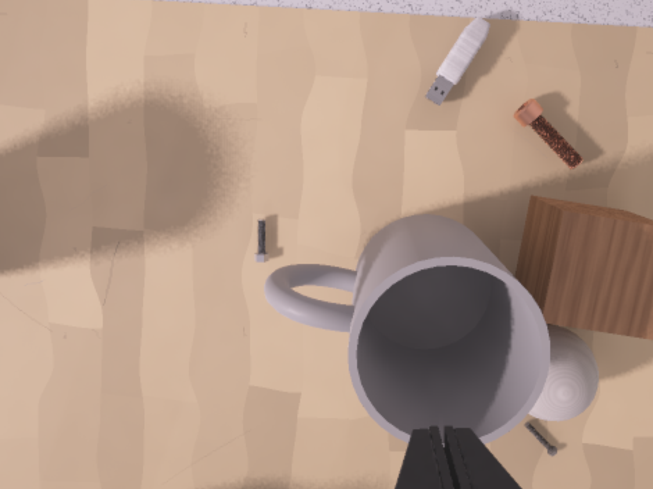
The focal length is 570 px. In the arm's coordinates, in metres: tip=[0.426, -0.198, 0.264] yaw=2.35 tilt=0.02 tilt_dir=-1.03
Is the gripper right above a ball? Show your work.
Ball: at (567, 378)
Going straight down, the gripper lands at: (393, 232)
Error right in the picture ≈ 0.071 m
Error up in the picture ≈ -0.058 m
Picture right, in the arm's axes = (cos(yaw), sin(yaw)) = (cos(2.35), sin(2.35)) = (-0.703, 0.711)
Picture up, in the arm's axes = (-sin(yaw), cos(yaw)) = (-0.711, -0.703)
Move = error right · picture right + error up · picture up = 0.071 · (-0.703, 0.711) + (-0.058) · (-0.711, -0.703) = (-0.009, 0.091) m
Target = tip + move = (0.426, -0.198) + (-0.009, 0.091) = (0.417, -0.107) m
Length of the move = √((-0.009)² + 0.091²) = 0.091 m
Lined up (within 0.02 m)? 0.091 ≥ 0.02, so no
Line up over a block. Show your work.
Block: at (595, 266)
Going straight down, the gripper lands at: (393, 232)
Error right in the picture ≈ 0.081 m
Error up in the picture ≈ -0.007 m
Picture right, in the arm's axes = (cos(yaw), sin(yaw)) = (cos(2.35), sin(2.35)) = (-0.703, 0.711)
Picture up, in the arm's axes = (-sin(yaw), cos(yaw)) = (-0.711, -0.703)
Move = error right · picture right + error up · picture up = 0.081 · (-0.703, 0.711) + (-0.007) · (-0.711, -0.703) = (-0.052, 0.063) m
Target = tip + move = (0.426, -0.198) + (-0.052, 0.063) = (0.374, -0.135) m
Length of the move = √((-0.052)² + 0.063²) = 0.082 m
Lined up to begin with (within 0.02 m)? 0.082 ≥ 0.02, so no
